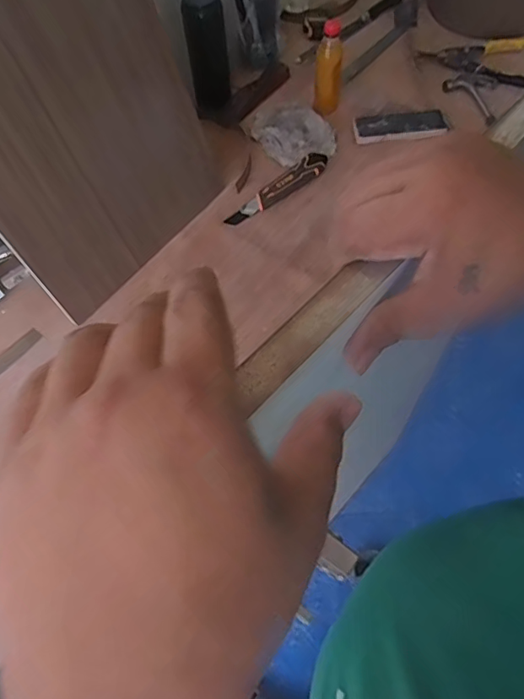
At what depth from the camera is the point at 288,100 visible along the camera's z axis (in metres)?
1.133

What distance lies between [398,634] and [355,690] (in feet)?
0.134

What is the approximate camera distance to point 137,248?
0.924 meters

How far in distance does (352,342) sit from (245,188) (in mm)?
822

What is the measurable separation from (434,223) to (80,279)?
732 mm

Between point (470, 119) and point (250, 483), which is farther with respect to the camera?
point (470, 119)

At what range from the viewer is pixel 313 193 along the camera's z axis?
1.020 m

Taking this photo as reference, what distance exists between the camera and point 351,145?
3.484 feet

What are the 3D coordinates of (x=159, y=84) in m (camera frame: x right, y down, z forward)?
(-0.164, -0.421, 0.838)

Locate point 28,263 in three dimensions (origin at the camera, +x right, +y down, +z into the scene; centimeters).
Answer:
(-35.2, -12.9, 79.6)

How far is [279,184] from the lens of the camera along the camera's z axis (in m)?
1.002

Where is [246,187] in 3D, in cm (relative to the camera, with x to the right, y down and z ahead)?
(-3.0, -31.3, 102.9)

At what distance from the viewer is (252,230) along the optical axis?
98.1cm

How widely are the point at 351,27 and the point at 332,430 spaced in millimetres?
1365

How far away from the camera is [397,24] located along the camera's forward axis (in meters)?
1.245

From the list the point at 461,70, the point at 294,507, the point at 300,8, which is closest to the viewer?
the point at 294,507

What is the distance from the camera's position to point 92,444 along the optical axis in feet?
0.464

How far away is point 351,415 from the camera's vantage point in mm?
206

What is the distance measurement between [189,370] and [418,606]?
0.232 metres

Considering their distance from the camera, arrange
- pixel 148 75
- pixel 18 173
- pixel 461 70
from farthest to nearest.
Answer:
1. pixel 461 70
2. pixel 148 75
3. pixel 18 173

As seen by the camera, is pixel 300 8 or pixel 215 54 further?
pixel 300 8

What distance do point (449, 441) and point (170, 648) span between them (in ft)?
4.639

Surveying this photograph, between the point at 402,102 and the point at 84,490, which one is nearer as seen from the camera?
the point at 84,490
